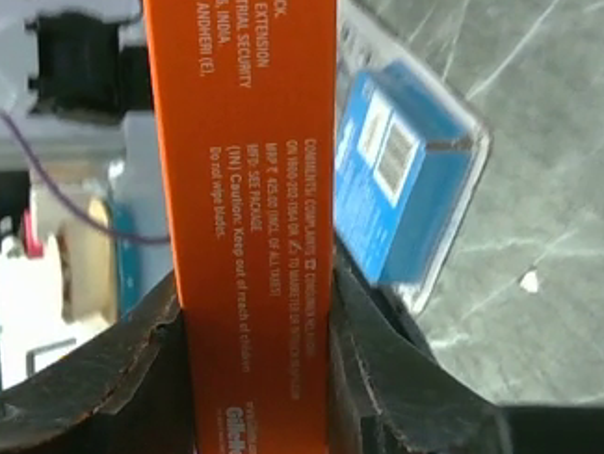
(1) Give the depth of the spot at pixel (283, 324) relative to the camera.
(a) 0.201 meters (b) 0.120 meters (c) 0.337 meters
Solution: (b)
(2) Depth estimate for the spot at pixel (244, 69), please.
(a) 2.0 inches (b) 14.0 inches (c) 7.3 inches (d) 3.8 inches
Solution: (d)
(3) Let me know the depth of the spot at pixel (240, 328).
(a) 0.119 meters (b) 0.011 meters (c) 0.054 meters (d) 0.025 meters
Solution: (a)
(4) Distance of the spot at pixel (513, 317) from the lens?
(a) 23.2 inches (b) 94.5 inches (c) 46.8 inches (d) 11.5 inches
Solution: (d)
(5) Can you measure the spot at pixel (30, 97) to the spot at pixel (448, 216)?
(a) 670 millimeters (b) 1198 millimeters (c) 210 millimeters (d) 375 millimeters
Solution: (d)
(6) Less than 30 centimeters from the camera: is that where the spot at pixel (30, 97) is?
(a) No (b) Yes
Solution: (a)
